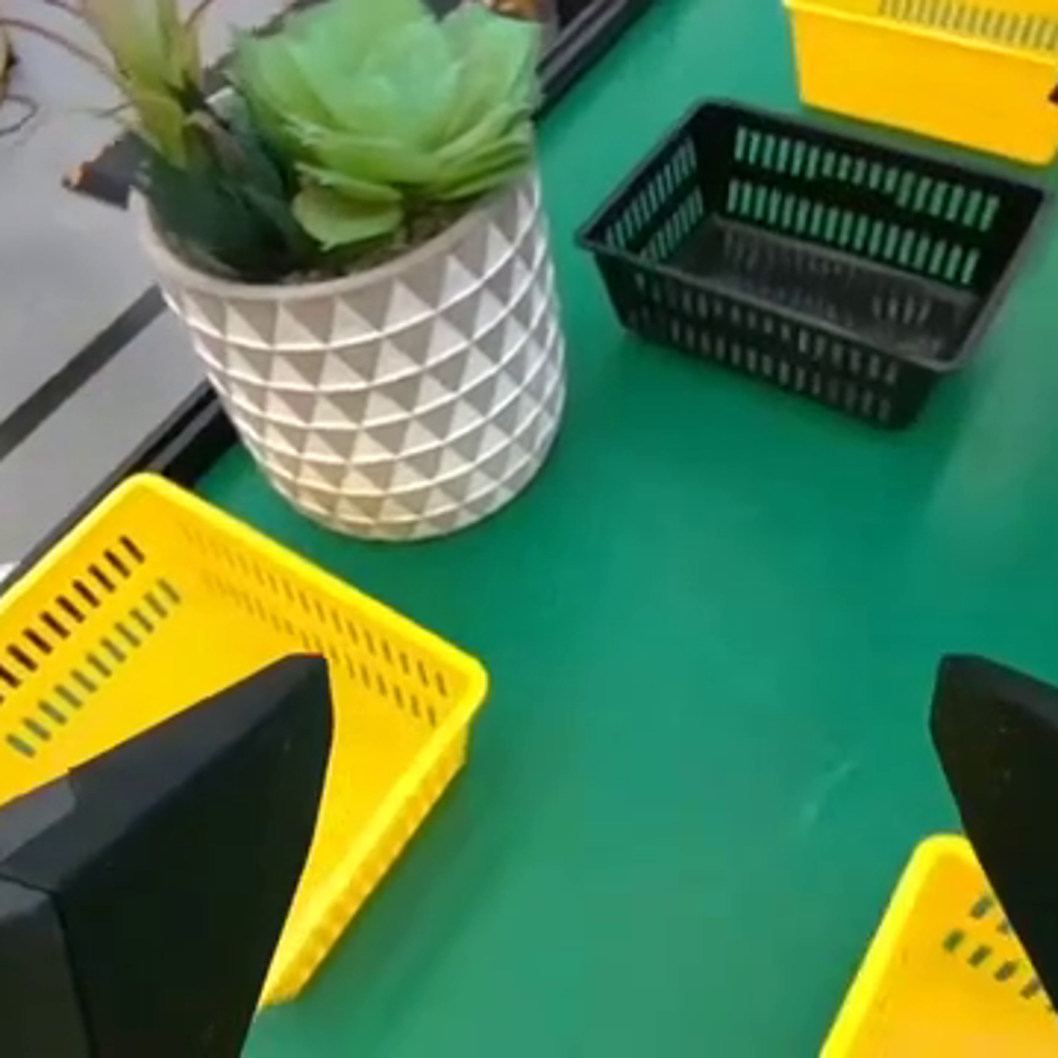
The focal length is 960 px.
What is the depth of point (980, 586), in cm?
33.0
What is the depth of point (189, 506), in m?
0.315
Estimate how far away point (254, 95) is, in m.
0.260
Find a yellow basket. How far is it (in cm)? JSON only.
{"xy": [163, 603], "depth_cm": 34.8}
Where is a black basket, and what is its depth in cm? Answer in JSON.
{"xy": [809, 251], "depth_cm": 42.8}
